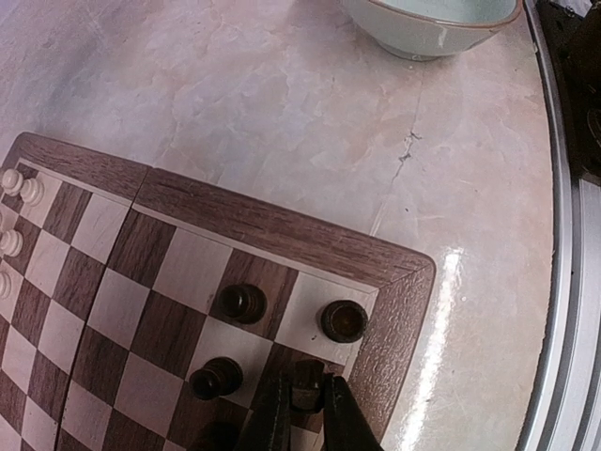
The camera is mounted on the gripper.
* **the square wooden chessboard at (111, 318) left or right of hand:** left
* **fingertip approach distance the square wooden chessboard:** 1.5 inches
